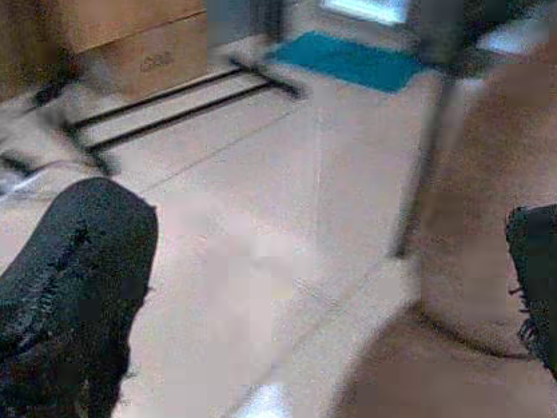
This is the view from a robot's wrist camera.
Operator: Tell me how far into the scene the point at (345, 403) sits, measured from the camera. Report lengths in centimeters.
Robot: Its depth is about 49.8 centimetres.
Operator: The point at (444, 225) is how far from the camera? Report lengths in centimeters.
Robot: Approximately 46.3 centimetres.
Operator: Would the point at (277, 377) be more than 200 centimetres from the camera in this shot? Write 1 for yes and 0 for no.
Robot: 0
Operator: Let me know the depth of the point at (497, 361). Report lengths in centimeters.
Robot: Roughly 49.5 centimetres.
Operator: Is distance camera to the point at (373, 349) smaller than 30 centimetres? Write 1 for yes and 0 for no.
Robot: 0
